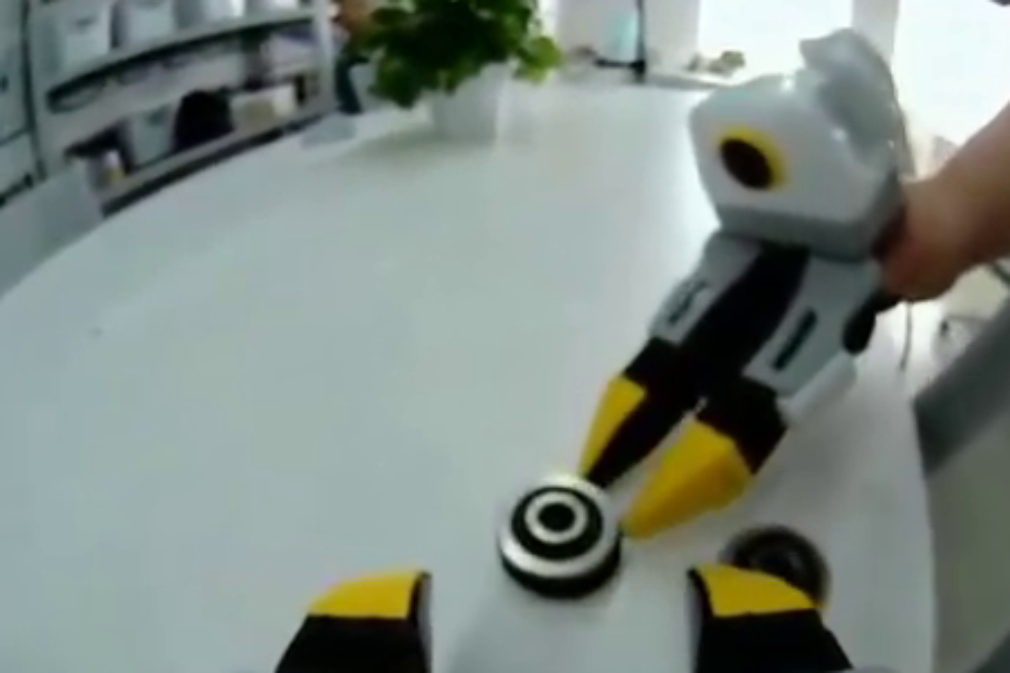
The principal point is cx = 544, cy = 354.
(1) If the camera's axes are x right, y down, z forward, what are the coordinates of the small wheel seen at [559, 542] relative to the camera, in centimeters?
Solution: (0.3, 6.0, 14.4)
(2) Write the position of the leafy green plant relative to the camera as x, y, z, in centimeters, using the axes x right, y down, z forward.
Solution: (-18.4, -48.1, 60.1)
